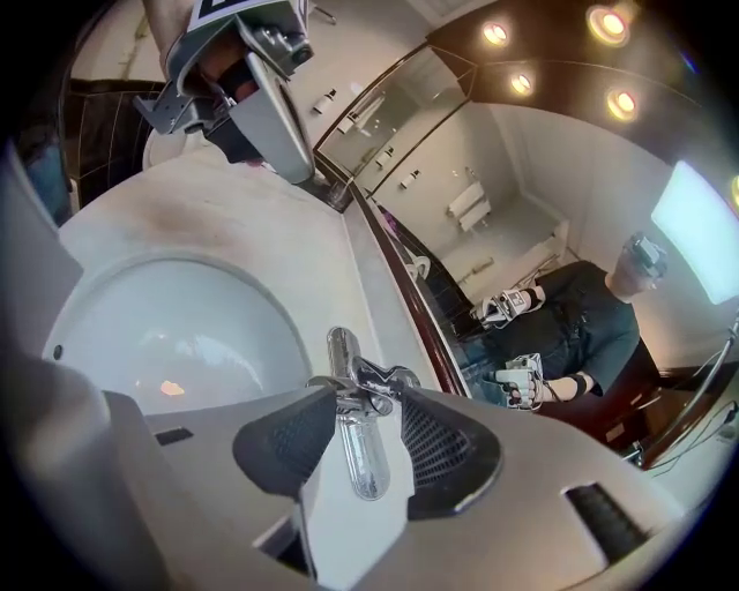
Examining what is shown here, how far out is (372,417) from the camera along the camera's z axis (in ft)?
0.593

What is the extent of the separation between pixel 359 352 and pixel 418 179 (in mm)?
1414

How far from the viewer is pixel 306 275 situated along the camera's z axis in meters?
0.352

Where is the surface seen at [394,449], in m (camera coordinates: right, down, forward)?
(0.038, 0.241, 0.226)

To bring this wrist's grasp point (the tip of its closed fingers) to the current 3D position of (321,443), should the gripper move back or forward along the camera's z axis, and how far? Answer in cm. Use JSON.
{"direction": "back", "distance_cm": 2.6}

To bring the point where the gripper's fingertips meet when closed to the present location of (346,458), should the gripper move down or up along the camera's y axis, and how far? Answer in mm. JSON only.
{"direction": "down", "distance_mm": 153}

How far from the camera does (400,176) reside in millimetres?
1158

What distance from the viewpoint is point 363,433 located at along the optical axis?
0.213 metres

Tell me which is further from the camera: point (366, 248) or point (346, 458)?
point (366, 248)

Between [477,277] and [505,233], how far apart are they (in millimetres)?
546

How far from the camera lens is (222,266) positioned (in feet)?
0.736

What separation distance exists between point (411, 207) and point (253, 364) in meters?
1.540

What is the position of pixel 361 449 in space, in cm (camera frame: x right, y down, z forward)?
(-1.2, 20.7, 19.5)

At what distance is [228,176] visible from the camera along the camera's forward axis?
0.346 metres

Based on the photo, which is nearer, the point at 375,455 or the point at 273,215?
the point at 375,455

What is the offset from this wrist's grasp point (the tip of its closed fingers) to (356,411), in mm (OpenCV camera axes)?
(-9, 71, 66)

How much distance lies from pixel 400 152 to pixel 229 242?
1320 mm

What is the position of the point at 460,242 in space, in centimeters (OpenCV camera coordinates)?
(96.7, -60.3, 172.3)

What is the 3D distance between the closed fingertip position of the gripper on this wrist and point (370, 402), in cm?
9.6

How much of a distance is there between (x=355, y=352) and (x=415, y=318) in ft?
0.415

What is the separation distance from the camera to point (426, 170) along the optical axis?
1.140 m

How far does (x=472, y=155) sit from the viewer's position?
1.073 meters

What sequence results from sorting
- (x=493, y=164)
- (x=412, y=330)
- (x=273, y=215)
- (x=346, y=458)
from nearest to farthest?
(x=346, y=458), (x=412, y=330), (x=273, y=215), (x=493, y=164)

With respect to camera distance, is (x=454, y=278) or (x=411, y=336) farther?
(x=454, y=278)

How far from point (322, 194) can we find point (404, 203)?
2.671 feet

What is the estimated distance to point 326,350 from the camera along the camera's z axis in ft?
0.894

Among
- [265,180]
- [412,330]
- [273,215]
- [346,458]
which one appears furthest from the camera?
[265,180]
